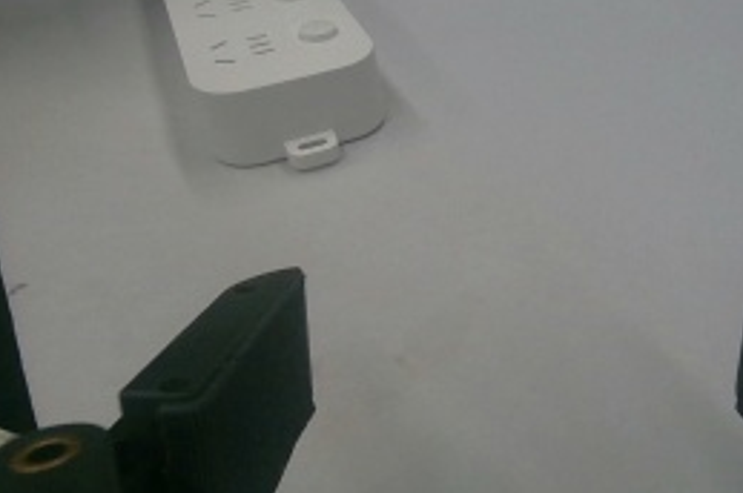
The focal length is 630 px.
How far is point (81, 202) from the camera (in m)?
0.218
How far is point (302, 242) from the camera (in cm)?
20.2
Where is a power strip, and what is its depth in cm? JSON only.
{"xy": [276, 53], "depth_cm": 22.7}
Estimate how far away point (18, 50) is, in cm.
29.8
